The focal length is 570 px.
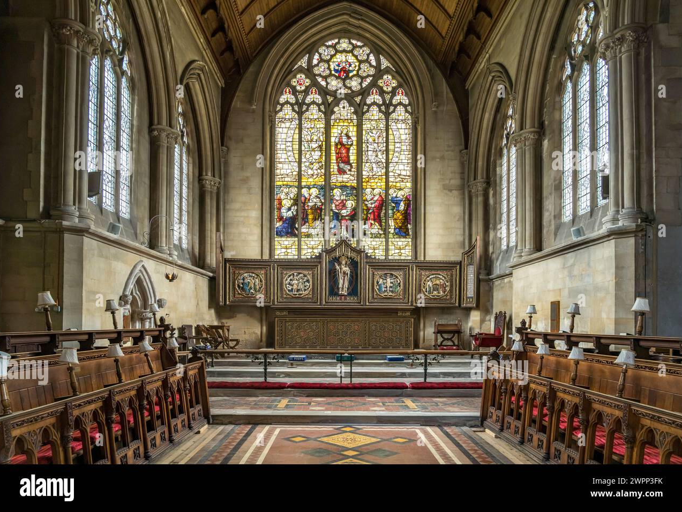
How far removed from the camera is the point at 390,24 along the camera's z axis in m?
21.9

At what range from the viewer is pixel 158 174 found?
1575 centimetres

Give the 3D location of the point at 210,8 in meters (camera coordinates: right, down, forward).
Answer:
(-4.07, -7.74, 17.92)

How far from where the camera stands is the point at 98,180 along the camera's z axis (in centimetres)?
1165

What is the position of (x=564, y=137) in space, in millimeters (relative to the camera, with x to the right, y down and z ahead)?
(5764, -3055, 14786)

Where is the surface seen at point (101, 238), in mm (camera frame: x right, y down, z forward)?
(-4665, -344, 11166)

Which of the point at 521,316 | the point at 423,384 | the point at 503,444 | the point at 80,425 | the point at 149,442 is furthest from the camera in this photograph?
the point at 521,316

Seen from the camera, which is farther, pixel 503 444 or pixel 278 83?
pixel 278 83

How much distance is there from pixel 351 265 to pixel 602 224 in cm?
921

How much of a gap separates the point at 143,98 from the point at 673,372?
14084 mm

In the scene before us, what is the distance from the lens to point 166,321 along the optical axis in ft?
50.3

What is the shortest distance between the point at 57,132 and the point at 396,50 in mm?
14822

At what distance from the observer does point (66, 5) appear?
1067 cm

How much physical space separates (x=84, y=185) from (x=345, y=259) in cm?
1000

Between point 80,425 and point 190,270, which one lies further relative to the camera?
point 190,270

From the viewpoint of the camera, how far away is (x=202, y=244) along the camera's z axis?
66.3ft

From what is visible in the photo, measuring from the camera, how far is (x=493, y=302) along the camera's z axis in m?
19.8

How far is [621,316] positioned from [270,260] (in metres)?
11.7

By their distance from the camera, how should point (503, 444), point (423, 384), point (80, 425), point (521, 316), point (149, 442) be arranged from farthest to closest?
point (521, 316) > point (423, 384) > point (503, 444) > point (149, 442) > point (80, 425)

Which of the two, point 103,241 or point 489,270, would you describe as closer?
point 103,241

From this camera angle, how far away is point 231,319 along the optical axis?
20.5 m

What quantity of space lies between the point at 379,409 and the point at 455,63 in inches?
626

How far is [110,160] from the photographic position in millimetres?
13456
